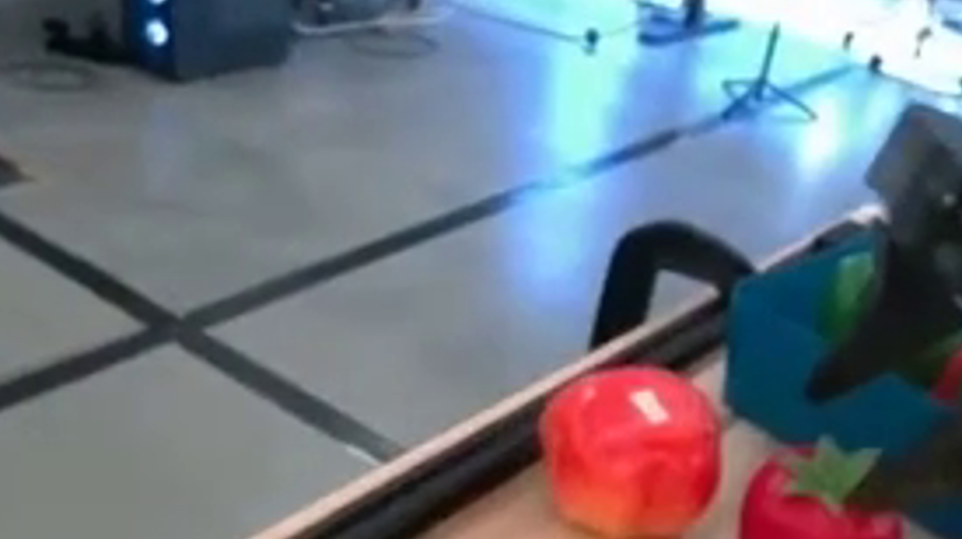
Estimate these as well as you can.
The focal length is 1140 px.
From the image, the width of the tomato located at (631, 421) is estimated at 75mm.
